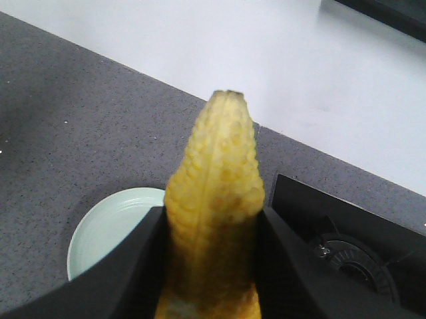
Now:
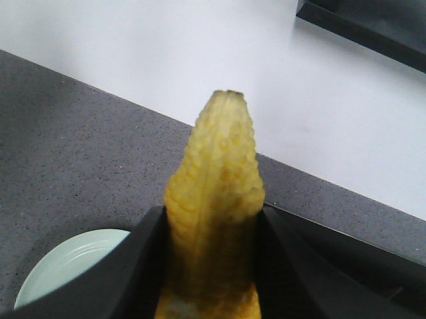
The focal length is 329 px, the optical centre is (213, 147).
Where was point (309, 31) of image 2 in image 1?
[334, 13]
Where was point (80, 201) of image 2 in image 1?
[121, 165]
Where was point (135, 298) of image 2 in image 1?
on the gripper
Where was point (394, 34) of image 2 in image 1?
[411, 12]
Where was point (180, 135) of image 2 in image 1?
hidden
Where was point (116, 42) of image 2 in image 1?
[154, 24]
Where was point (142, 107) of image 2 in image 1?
[172, 87]
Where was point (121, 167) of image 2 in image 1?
[155, 138]
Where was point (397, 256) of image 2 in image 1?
[407, 229]
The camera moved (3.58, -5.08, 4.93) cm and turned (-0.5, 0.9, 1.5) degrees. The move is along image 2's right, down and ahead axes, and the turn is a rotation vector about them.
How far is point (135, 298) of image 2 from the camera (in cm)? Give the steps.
In image 1: it moves with the camera, so can't triangulate
Depth ~ 7.4 cm
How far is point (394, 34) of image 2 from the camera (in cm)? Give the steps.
In image 1: (411, 12)
Lens distortion: small
Corrected for the turn = (411, 12) rotated by (0.5, -0.9, -1.5) degrees = (401, 5)
Disparity in y = 5 - 34 = -29 px
Pixels from centre = 5 - 147 = -142 px
Depth = (focal length * move down - pixels from centre * move ahead) / disparity = (329 * (-5.08) - (-142) * 4.93) / (-29) = (-1671.32 - (-700.06)) / (-29) = -971.26 / (-29) = 33.5 cm
